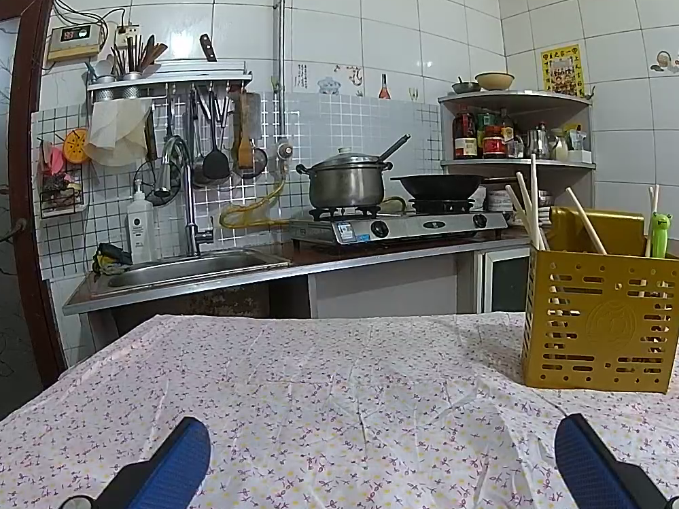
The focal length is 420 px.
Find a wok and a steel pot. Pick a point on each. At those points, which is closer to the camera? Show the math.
Wok: at (438, 187), depth ≈ 147.1 cm
Steel pot: at (346, 183), depth ≈ 125.9 cm
Compare the depths: 125.9 < 147.1
Answer: steel pot
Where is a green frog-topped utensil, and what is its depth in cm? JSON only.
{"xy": [659, 231], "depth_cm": 36.4}
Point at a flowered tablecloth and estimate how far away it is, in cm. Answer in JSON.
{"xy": [367, 414], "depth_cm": 34.0}
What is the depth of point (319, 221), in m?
1.31
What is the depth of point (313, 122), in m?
1.55
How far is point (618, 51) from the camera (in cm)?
147.7
